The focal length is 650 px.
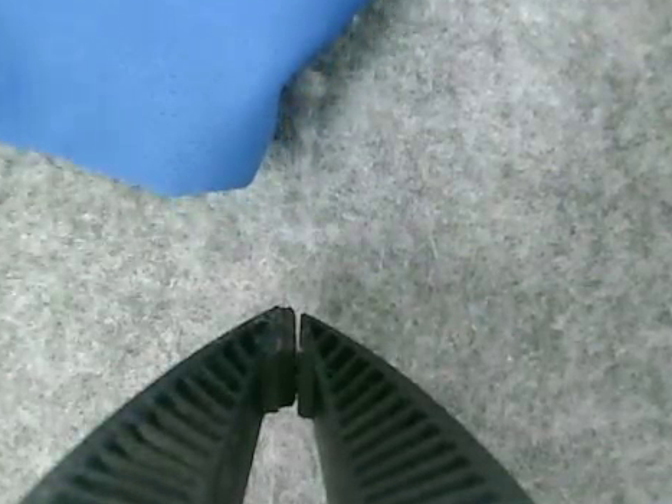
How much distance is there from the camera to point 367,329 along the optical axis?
0.454 ft

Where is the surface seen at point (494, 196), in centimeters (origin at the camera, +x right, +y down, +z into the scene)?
(3.4, -1.2, 13.8)

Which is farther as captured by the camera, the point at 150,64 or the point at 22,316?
the point at 22,316

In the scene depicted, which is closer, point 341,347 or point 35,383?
point 341,347

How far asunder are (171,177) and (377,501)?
7.3cm

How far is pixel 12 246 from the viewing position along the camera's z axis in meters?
0.147

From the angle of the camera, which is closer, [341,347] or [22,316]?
[341,347]

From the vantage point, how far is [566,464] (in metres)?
0.133

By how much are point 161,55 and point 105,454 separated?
7.3 centimetres

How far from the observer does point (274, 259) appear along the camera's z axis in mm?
141

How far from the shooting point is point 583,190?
0.446ft

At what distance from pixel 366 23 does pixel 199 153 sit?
0.162 feet

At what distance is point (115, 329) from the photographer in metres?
0.143

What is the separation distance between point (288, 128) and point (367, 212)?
1.01 inches

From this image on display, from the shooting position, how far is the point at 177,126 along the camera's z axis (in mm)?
124

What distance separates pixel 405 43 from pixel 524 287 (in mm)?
59

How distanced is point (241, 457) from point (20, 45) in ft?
0.294

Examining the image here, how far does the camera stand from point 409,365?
13.7 cm

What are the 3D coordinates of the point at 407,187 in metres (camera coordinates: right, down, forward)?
(0.016, -0.014, 0.139)

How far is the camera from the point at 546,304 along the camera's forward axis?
0.444 ft

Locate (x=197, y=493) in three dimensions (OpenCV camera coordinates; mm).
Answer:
(-18, 31, 85)
